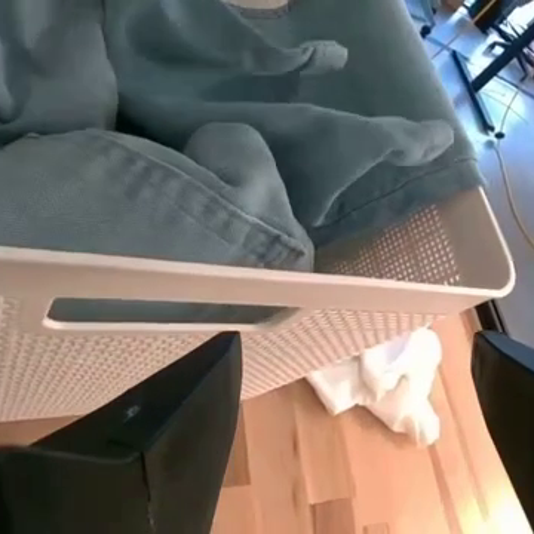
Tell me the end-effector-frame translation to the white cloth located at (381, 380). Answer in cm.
right by 4.0, down by 17.3, forward by 24.7
